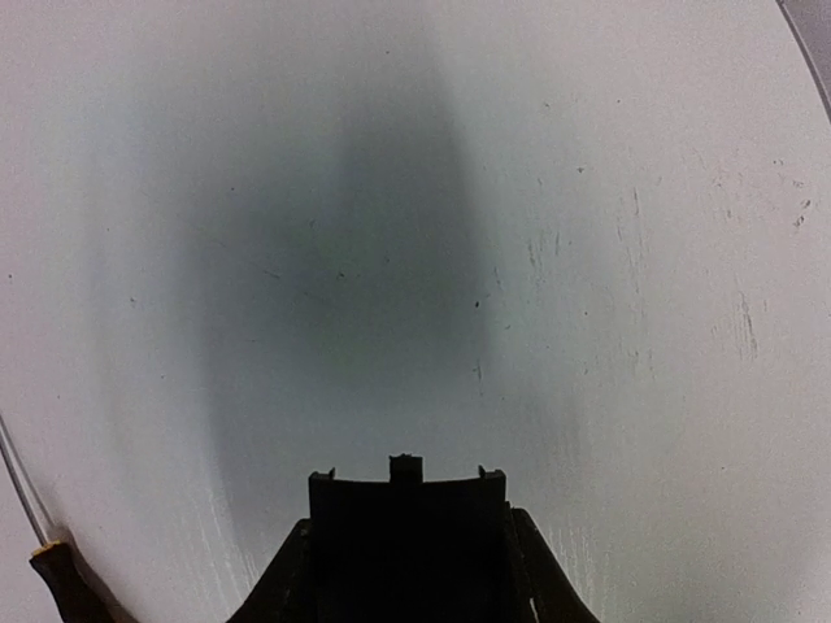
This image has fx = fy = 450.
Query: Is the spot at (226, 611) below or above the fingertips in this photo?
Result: Below
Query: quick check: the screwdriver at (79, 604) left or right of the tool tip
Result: Left!
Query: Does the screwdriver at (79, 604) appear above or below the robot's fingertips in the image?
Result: Below
